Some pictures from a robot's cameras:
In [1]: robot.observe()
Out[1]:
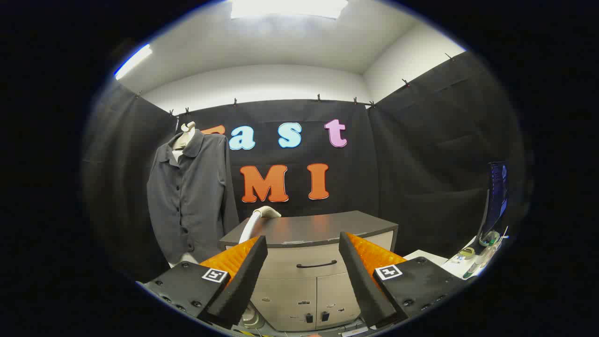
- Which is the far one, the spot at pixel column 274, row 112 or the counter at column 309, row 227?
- the spot at pixel column 274, row 112
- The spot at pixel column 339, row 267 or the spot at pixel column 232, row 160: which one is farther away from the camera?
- the spot at pixel column 232, row 160
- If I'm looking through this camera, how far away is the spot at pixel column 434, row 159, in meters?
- 0.80 m
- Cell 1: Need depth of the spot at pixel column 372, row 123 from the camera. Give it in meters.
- 1.39 m
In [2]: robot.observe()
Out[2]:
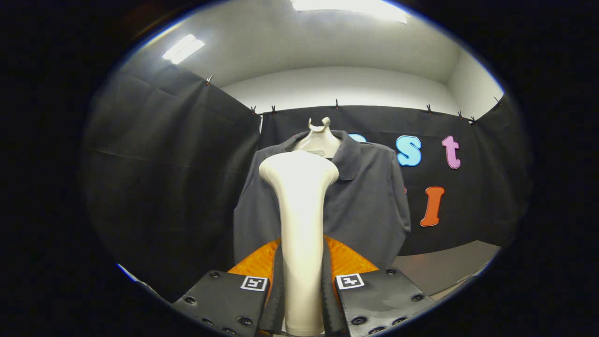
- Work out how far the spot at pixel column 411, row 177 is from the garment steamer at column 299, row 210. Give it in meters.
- 1.09 m
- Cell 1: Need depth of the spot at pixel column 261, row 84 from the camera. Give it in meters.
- 1.44 m
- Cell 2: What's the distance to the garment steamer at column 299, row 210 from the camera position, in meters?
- 0.12 m
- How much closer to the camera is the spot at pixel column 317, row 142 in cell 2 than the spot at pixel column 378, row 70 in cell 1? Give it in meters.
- 1.02 m
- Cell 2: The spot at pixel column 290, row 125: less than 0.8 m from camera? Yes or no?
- no
